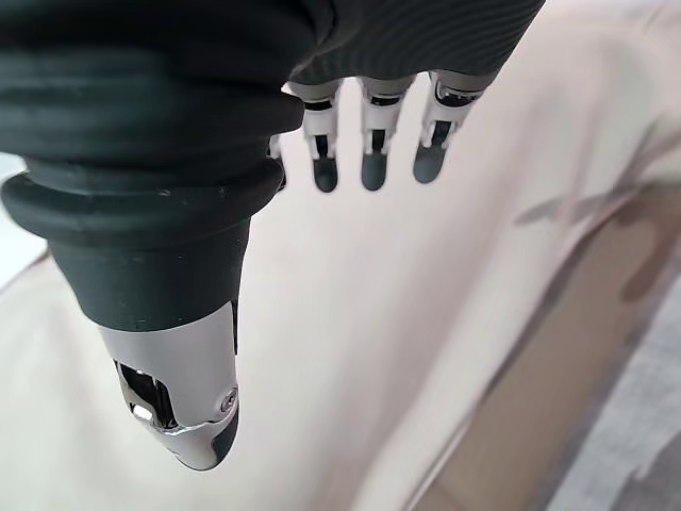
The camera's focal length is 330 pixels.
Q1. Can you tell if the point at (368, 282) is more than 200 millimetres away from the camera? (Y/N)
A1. Y

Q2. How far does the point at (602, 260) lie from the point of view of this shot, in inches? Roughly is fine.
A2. around 15 inches

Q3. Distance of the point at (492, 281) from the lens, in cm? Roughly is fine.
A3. around 33 centimetres

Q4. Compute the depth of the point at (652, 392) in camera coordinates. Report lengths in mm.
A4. around 360 millimetres

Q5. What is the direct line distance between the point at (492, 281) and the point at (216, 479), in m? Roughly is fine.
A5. around 0.30 metres

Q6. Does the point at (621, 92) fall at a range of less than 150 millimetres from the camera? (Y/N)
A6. N

